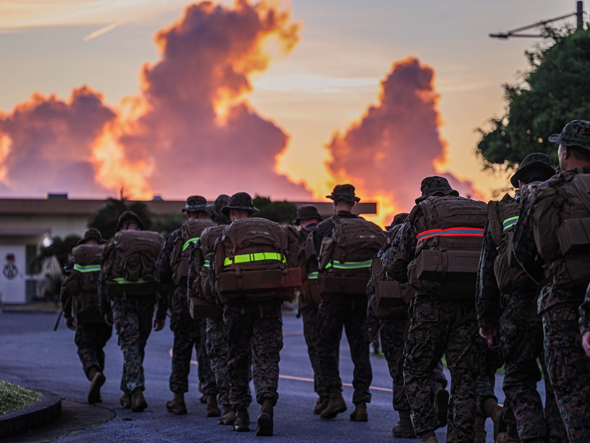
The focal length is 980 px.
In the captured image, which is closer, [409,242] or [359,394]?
[409,242]

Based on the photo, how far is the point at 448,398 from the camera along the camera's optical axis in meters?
7.89

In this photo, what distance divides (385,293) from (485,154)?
23.1 metres

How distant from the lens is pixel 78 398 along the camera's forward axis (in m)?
12.1

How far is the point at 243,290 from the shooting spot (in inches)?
363

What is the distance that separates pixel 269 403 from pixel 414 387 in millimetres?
2095

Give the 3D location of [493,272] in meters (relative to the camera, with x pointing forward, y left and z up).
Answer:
(6.60, -1.34, -0.34)

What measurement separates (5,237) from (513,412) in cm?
5099

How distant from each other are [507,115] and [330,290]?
800 inches

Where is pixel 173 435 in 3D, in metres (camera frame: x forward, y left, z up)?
(8.91, 1.10, -1.94)

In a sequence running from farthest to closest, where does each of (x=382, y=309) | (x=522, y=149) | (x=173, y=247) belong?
(x=522, y=149), (x=173, y=247), (x=382, y=309)

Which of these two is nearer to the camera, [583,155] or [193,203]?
[583,155]

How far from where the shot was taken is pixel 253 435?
29.4ft

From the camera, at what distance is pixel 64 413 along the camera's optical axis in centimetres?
1062

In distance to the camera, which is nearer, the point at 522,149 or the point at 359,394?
the point at 359,394

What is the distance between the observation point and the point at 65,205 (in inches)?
2189

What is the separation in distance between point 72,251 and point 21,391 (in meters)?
2.46

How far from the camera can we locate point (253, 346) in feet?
31.2

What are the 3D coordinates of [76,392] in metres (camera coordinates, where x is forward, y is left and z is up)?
(12.66, 2.81, -2.20)

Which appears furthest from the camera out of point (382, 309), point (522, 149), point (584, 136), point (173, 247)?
point (522, 149)

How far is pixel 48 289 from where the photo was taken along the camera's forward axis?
154ft

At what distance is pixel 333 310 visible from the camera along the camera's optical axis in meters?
10.4

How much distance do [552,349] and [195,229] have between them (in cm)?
617
